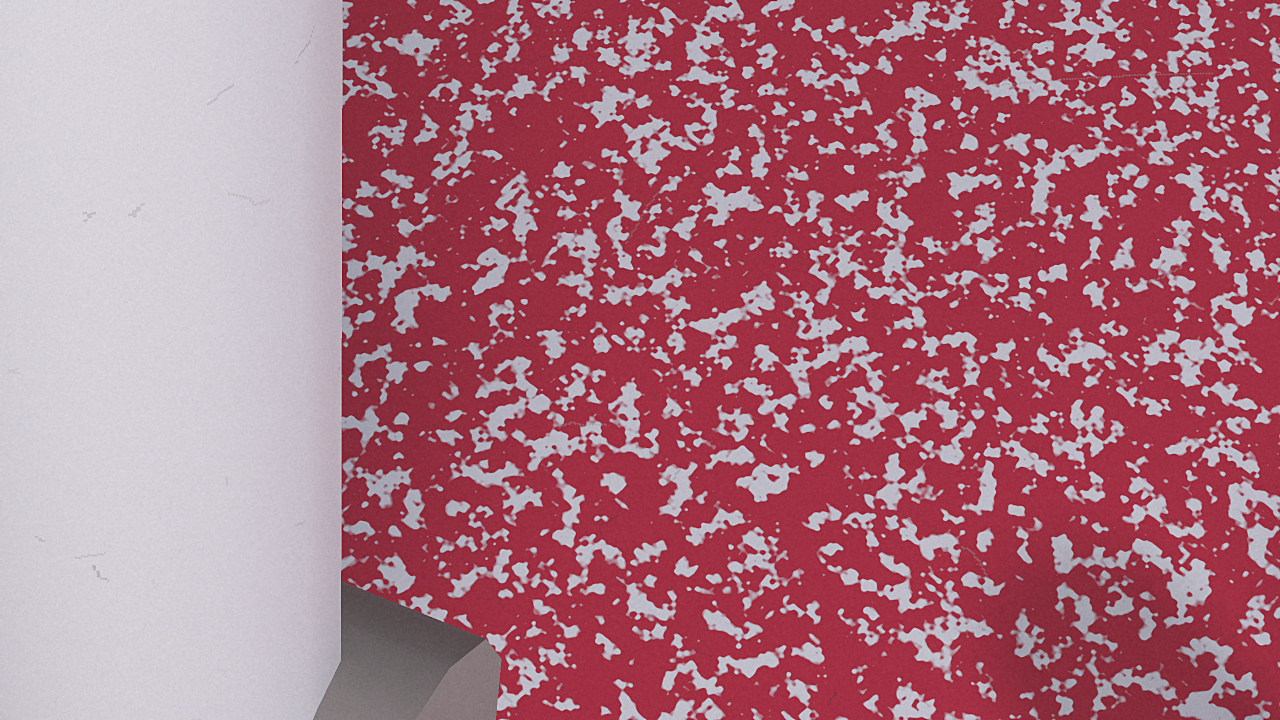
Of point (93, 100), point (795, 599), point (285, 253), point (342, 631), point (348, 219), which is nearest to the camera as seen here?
point (93, 100)

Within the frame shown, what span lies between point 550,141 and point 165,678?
1.306 ft

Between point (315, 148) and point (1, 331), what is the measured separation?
0.136 ft

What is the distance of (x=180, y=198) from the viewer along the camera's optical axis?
0.261 meters

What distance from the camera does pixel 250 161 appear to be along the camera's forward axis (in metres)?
0.266

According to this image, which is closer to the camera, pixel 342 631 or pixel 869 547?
pixel 342 631

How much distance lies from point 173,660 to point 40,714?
22 mm

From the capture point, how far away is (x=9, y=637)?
0.317 metres

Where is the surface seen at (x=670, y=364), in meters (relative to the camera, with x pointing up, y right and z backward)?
(-0.001, 0.009, -0.673)

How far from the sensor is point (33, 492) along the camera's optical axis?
293mm

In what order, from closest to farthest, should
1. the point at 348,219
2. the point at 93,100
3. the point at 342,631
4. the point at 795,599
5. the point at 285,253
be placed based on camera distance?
1. the point at 93,100
2. the point at 285,253
3. the point at 342,631
4. the point at 795,599
5. the point at 348,219

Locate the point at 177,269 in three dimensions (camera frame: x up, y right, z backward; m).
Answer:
(0.010, -0.052, -0.270)

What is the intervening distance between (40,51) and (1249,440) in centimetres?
48.6

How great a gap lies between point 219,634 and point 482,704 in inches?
3.86

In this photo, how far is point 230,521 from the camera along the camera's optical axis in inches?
12.18

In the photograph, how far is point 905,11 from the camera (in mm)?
735

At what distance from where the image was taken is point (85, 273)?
0.866 ft

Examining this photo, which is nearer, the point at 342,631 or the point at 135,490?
the point at 135,490

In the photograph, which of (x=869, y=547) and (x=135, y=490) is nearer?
(x=135, y=490)

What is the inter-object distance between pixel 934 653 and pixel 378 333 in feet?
0.588

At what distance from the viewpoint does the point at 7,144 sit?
248 millimetres

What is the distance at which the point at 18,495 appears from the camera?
294mm

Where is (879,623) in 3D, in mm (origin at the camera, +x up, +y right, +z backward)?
(-70, 63, -635)
